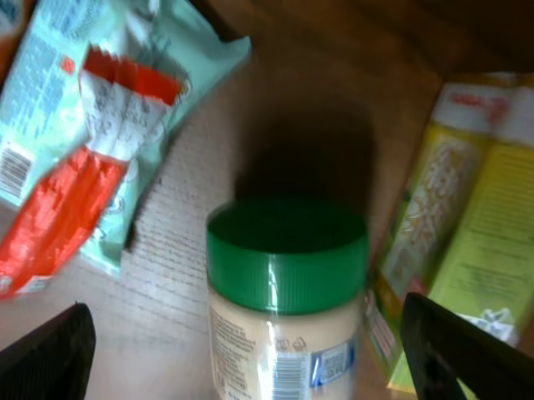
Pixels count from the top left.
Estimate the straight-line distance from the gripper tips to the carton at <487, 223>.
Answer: 0.098 m.
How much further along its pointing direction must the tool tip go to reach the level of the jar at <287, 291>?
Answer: 0.028 m.
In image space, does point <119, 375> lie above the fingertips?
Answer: No.
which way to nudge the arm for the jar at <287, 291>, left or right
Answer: Right.
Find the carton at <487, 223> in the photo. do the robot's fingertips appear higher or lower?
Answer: Lower.
